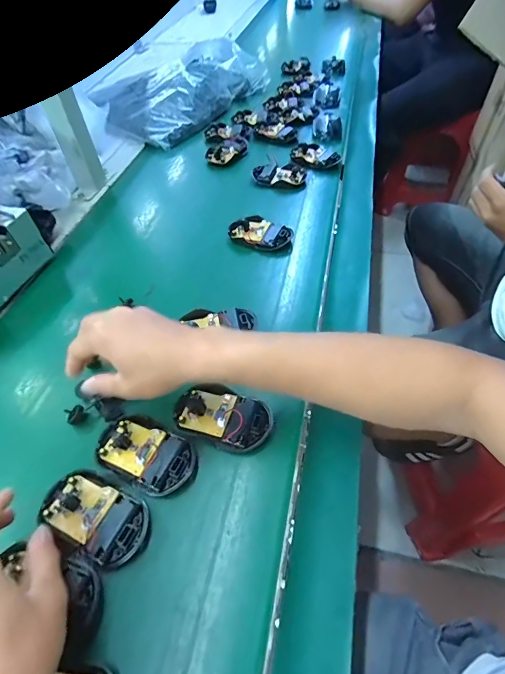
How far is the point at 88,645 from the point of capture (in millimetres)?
257

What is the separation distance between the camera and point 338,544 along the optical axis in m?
0.30

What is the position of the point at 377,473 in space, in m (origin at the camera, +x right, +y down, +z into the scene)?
(0.338, 0.368, 1.006)

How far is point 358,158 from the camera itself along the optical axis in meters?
0.69

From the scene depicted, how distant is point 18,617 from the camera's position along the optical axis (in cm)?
21.4

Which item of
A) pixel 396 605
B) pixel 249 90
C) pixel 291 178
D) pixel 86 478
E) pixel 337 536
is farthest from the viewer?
pixel 249 90

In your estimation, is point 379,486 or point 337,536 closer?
point 337,536

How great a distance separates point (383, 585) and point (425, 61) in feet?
6.53

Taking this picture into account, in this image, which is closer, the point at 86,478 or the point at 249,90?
the point at 86,478

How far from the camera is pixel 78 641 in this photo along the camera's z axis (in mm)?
255

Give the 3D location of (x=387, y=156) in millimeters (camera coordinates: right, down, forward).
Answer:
(703, -934, 1931)

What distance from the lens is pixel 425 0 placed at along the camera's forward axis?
125.7 centimetres

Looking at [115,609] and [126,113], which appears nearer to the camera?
[115,609]

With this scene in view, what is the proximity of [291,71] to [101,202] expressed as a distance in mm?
684

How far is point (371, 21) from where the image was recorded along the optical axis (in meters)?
1.33

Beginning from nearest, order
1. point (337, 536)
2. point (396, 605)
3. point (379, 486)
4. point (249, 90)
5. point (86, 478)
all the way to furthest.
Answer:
point (337, 536) → point (86, 478) → point (396, 605) → point (249, 90) → point (379, 486)

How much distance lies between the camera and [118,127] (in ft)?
2.62

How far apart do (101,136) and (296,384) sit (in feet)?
2.43

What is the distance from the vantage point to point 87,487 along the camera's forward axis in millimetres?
330

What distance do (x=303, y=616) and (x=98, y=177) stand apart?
0.69 meters

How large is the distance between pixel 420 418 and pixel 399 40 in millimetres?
2004

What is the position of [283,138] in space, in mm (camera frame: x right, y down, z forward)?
(61, -394, 739)

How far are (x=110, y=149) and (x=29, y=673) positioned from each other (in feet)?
2.71
